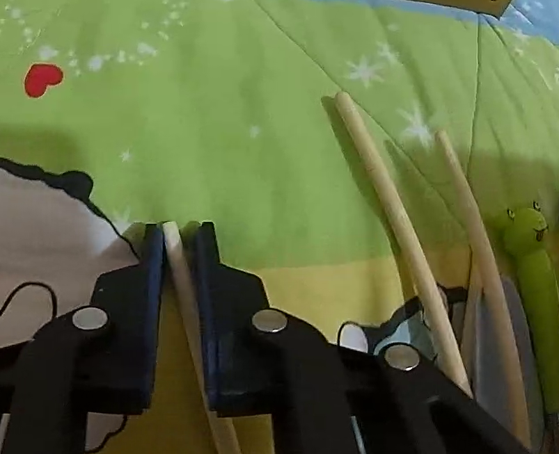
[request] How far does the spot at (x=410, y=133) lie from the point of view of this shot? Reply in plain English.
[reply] Measured from the camera, the spot at (x=410, y=133) is 0.156 metres away.
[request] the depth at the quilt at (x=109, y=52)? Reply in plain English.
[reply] The distance from the camera to the quilt at (x=109, y=52) is 0.134 metres.
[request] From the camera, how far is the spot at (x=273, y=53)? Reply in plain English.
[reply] From the lens, the spot at (x=273, y=53) is about 0.152 metres away.
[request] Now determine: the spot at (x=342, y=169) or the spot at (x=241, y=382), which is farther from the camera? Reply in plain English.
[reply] Seen from the camera, of the spot at (x=342, y=169) and the spot at (x=241, y=382) the further one is the spot at (x=342, y=169).
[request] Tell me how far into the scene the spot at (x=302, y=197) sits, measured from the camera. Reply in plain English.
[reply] The distance from the camera to the spot at (x=302, y=197) is 0.136 metres.
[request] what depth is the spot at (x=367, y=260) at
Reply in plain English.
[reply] By my estimate, the spot at (x=367, y=260) is 0.135 metres from the camera.
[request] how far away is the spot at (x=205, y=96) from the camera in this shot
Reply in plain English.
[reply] The camera depth at the spot at (x=205, y=96) is 0.139 metres.
